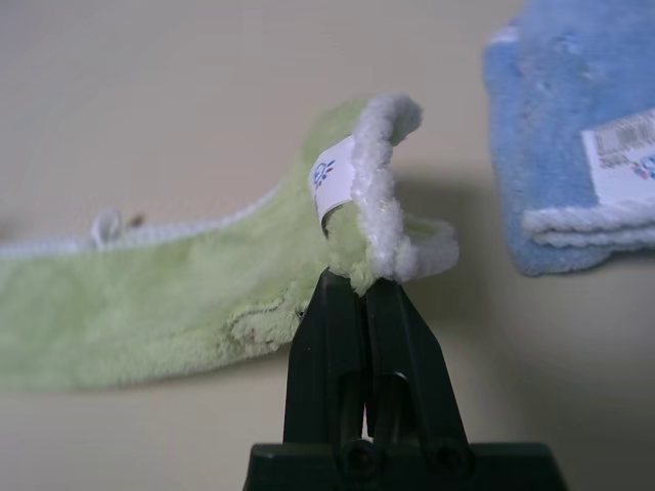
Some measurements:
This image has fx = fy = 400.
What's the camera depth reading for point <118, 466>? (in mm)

232 millimeters

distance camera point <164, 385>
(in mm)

237 millimeters

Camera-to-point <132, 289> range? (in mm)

246 millimeters

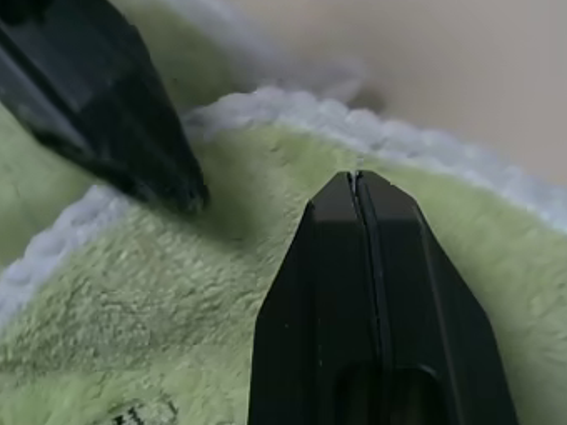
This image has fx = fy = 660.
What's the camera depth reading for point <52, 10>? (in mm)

155 millimeters

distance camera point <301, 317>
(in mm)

91 millimeters

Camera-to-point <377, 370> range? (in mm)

83 millimeters

